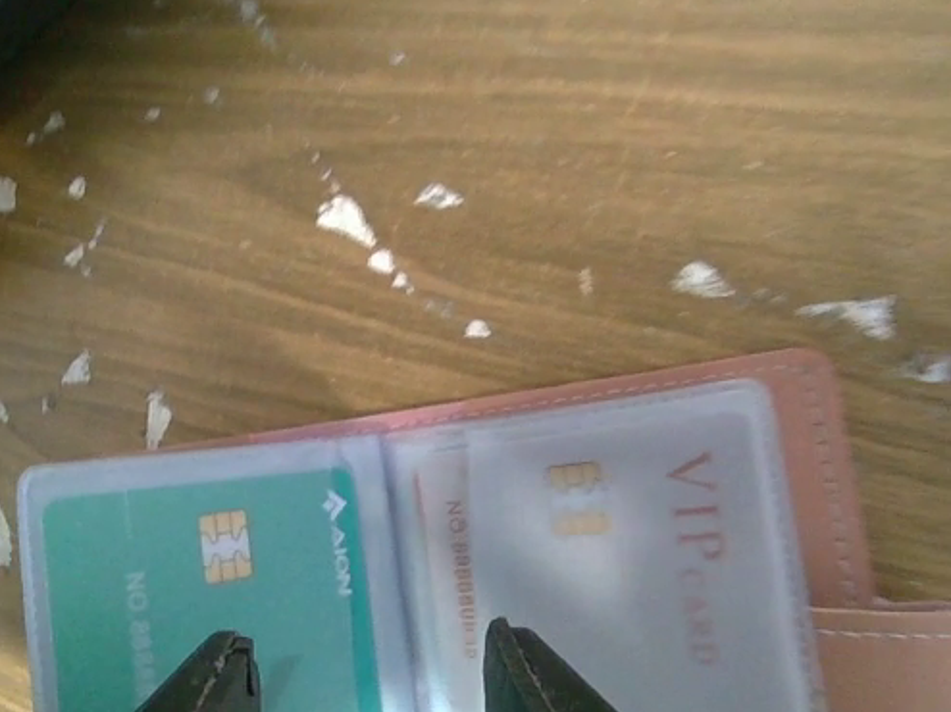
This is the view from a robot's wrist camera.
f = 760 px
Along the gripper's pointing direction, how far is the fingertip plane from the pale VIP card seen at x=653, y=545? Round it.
About 0.02 m, forward only.

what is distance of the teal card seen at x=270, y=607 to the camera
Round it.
About 0.12 m.

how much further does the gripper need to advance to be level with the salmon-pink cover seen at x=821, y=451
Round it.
0.03 m.

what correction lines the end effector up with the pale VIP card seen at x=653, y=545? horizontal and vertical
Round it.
The move is 0.04 m right and 0.00 m up.

